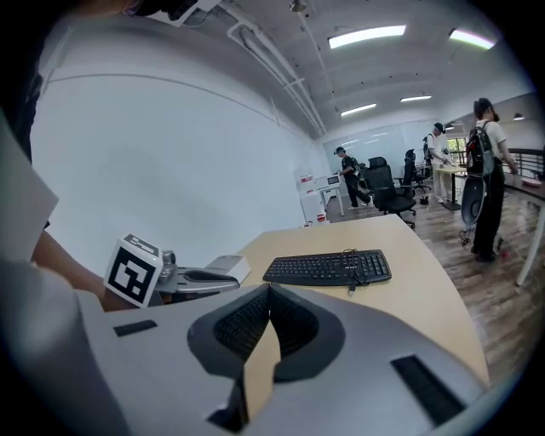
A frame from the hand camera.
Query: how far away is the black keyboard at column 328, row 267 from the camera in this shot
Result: Around 0.404 metres.
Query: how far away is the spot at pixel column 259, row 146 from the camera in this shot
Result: Around 1.285 metres.
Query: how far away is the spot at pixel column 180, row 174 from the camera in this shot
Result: Around 0.606 metres.
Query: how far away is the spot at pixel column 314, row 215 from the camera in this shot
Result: Around 1.969 metres.
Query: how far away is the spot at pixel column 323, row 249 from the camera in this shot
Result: Around 0.555 metres.
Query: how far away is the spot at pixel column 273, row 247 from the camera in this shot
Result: Around 0.753 metres.
